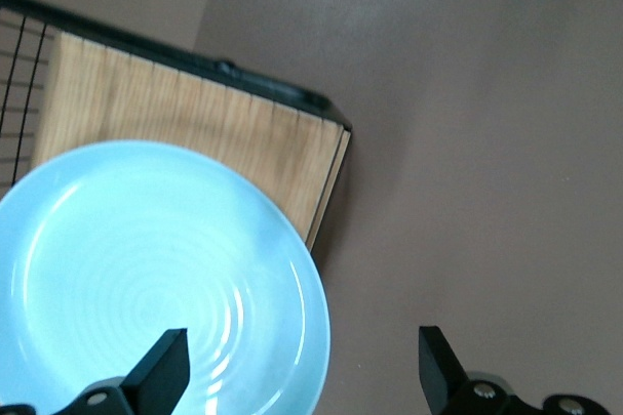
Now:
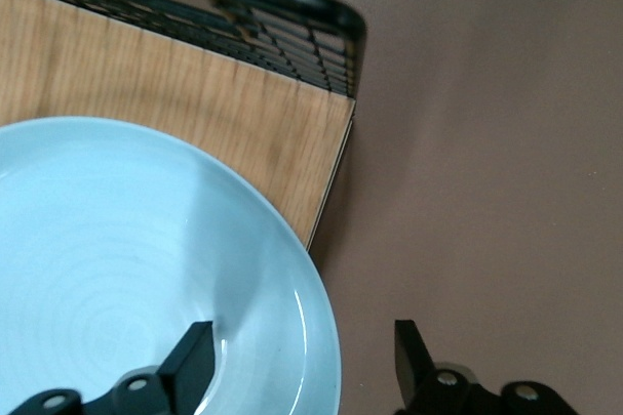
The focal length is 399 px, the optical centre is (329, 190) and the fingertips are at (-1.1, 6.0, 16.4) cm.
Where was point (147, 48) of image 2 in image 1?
[183, 86]
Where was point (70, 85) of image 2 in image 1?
[124, 114]
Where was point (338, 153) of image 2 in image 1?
[330, 166]
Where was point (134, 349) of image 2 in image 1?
[171, 318]
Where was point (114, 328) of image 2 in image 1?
[155, 301]
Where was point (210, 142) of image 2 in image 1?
[231, 158]
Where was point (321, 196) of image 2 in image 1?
[317, 200]
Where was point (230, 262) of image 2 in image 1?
[246, 253]
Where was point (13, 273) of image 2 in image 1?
[79, 258]
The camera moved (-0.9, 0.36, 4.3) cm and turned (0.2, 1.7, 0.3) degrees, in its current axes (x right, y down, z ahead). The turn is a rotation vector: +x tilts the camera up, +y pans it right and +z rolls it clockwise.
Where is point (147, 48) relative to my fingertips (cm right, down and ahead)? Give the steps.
In image 1: (183, 86)
Lens distortion: small
With the camera's turn undone = (183, 86) rotated by (-0.2, -1.7, -0.3) degrees = (169, 87)
Parallax in y = 87 − 48 = 39 px
Pixels from centre = 87 − 190 = -103 px
Depth = (focal length × move down − pixels from centre × move ahead) ÷ parallax = (399 × 0.36 − (-103) × 4.3) ÷ 39 = (143.64 − (-442.9)) ÷ 39 = 586.54 ÷ 39 = 15.0 cm
Right of the camera = (x − centre x) × depth ÷ focal length = (147 − 329) × 15.0 ÷ 399 = -6.8 cm
Down from the camera = (y − centre y) × depth ÷ focal length = (48 − 190) × 15.0 ÷ 399 = -5.3 cm
From the fingertips = (right, down, depth) − fingertips = (-6.8, -5.3, 15.0) − (-1.1, 6.0, 16.4) = (-5.7, -11.3, -1.4) cm
Between the fingers? no
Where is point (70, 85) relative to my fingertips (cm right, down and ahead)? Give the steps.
In image 1: (124, 114)
Lens distortion: small
With the camera's turn undone = (124, 114) rotated by (-0.2, -1.7, -0.3) degrees = (109, 115)
Parallax in x = 109 − 70 = 39 px
Pixels from centre = 109 − 329 = -220 px
Depth = (focal length × move right − pixels from centre × move ahead) ÷ parallax = (399 × (-0.9) − (-220) × 4.3) ÷ 39 = (-359.1 − (-946)) ÷ 39 = 586.9 ÷ 39 = 15.0 cm
Right of the camera ≈ -9.9 cm
Down from the camera ≈ -4.0 cm
From the fingertips = (right, down, depth) − fingertips = (-9.9, -4.0, 15.0) − (-1.1, 6.0, 16.4) = (-8.8, -10.0, -1.4) cm
Between the fingers? no
